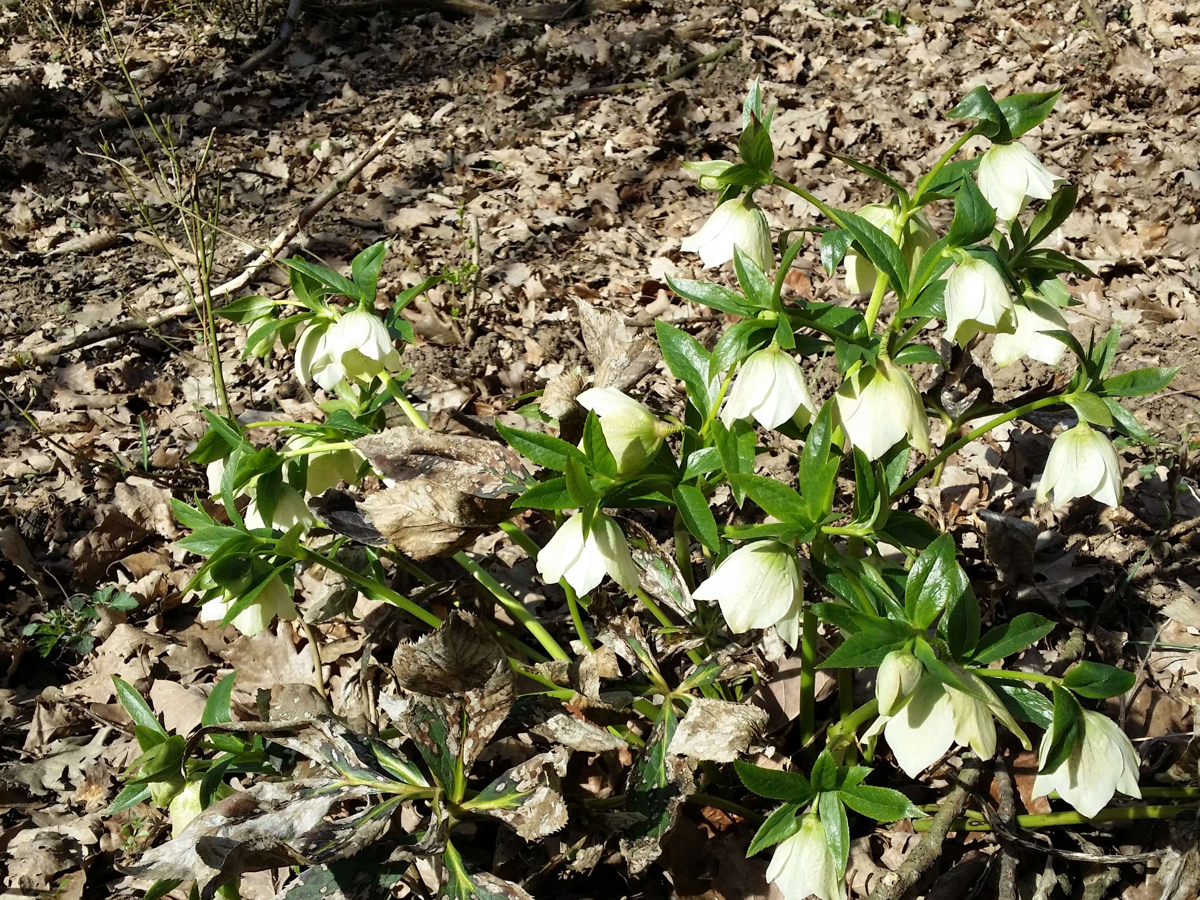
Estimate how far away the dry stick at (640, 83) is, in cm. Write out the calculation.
Edge pixels: (563, 96), (741, 43)
Physical span: about 22.9 cm
Span in pixels = sqrt((741 - 563)^2 + (96 - 43)^2) = 186 px
Focal length: about 1340 px
Depth = focal length * physical span / span in pixels = 1340 * 22.9 / 186 = 165.0 cm
